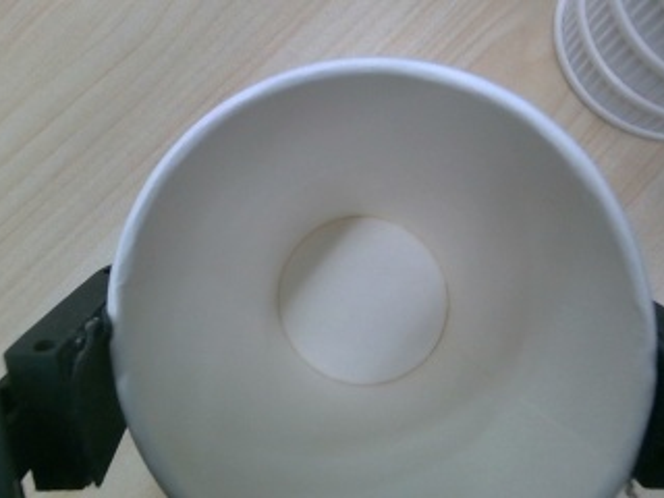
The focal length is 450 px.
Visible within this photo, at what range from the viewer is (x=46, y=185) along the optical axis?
0.524ft

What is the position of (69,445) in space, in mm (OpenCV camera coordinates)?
(-37, 27, 60)

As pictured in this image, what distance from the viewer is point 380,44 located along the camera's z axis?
0.550 feet

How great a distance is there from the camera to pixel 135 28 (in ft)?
0.546

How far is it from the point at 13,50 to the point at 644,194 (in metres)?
0.238

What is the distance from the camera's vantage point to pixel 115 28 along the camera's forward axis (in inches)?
6.54

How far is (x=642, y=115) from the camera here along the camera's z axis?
0.155m

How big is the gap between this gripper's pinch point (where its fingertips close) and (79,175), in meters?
0.111

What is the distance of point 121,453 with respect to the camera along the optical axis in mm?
152

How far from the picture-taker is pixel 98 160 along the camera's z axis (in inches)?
6.34

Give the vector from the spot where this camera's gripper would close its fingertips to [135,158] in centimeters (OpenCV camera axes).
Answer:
(-7.4, -4.1, 4.8)

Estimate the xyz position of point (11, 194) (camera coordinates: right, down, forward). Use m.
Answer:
(-0.120, -0.021, 0.159)

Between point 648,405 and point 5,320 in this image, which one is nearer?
point 648,405

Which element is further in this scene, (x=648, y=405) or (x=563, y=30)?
(x=563, y=30)

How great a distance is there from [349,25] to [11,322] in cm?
16.6

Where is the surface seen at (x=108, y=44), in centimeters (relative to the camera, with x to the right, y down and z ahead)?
(-8.5, -7.8, 16.5)

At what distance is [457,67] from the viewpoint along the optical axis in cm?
16.7

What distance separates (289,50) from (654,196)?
0.139 metres

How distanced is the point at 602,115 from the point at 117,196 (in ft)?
0.577

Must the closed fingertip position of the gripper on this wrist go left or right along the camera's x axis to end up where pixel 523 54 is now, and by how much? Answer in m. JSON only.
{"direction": "right", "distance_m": 0.068}

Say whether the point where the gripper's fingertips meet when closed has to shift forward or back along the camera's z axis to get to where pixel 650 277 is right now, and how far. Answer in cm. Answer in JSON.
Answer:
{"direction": "forward", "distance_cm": 4.8}

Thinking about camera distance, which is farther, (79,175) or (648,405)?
(79,175)

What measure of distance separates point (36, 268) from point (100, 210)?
0.032 meters

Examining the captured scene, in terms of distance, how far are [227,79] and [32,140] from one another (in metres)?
0.077

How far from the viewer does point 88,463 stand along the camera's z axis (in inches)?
2.41
